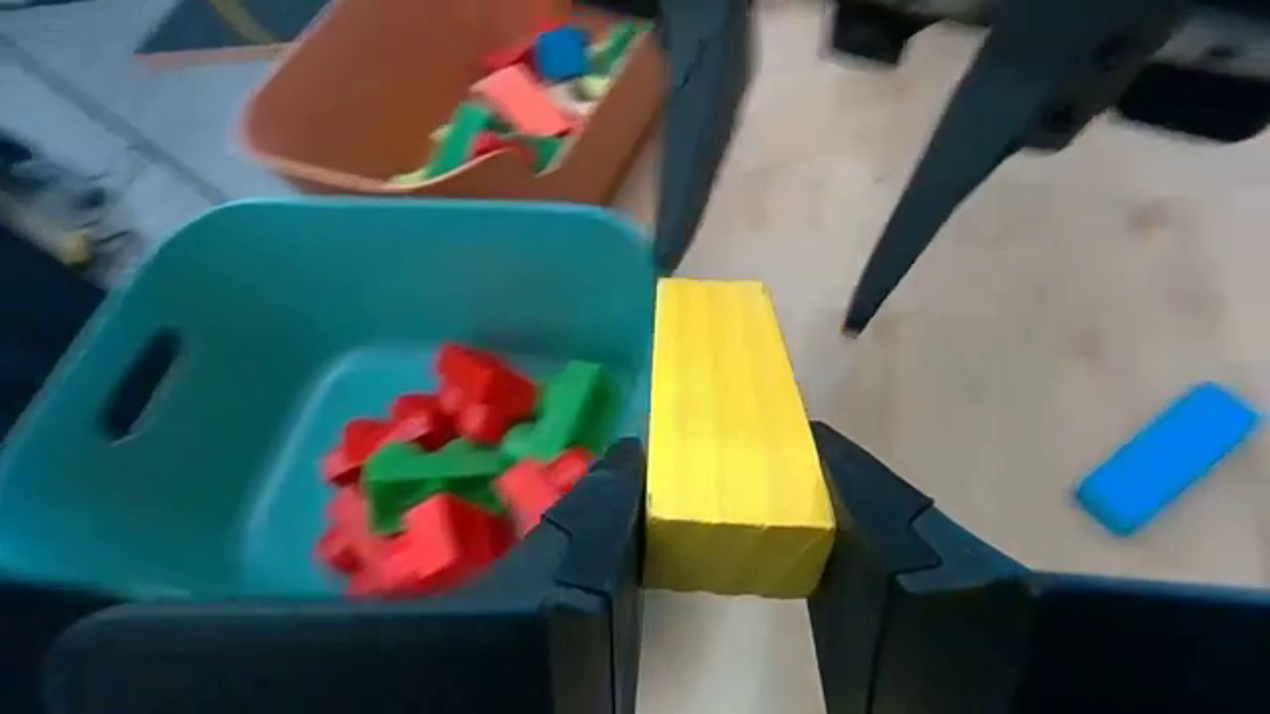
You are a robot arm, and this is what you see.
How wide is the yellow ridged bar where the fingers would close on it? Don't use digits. two centimetres
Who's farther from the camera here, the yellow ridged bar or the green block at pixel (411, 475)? the green block
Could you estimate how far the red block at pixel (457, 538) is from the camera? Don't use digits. twenty-seven centimetres
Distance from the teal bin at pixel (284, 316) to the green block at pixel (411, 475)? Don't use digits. fifteen centimetres
